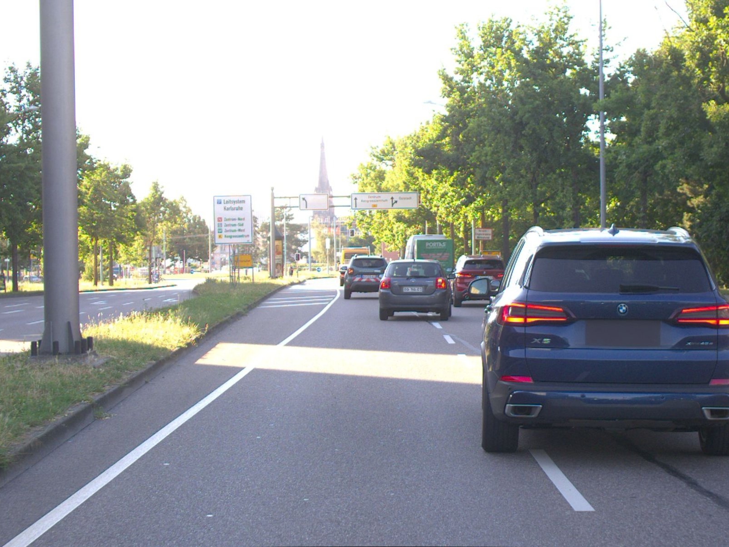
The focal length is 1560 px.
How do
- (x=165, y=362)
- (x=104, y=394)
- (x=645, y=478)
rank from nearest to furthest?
(x=645, y=478) → (x=104, y=394) → (x=165, y=362)

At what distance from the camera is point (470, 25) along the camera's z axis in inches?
2794

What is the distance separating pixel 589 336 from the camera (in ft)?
34.9

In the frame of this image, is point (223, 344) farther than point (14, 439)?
Yes

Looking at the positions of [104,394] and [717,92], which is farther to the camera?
[717,92]

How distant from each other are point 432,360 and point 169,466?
38.9 feet

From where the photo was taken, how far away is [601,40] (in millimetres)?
51734

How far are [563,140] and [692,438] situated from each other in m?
38.4

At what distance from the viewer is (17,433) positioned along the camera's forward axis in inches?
434

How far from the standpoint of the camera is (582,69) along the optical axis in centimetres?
5093

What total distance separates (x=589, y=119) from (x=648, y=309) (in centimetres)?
3912

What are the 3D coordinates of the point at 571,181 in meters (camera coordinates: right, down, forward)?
(8.30, -3.67, 62.51)

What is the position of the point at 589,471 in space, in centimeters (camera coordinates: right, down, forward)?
(163, 143, 1134)

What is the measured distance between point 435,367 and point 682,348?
11.4 m

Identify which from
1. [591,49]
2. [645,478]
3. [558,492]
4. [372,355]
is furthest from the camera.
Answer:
[591,49]

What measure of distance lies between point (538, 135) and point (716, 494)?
39.4 meters

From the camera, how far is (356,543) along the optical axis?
8.47 meters

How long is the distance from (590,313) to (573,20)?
41647mm

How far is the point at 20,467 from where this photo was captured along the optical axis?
10073 mm

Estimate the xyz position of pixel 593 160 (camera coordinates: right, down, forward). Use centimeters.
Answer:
(756, -370, 5152)

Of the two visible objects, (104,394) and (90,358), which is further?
(90,358)

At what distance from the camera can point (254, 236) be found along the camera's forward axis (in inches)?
2530

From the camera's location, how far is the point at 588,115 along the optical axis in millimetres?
49425
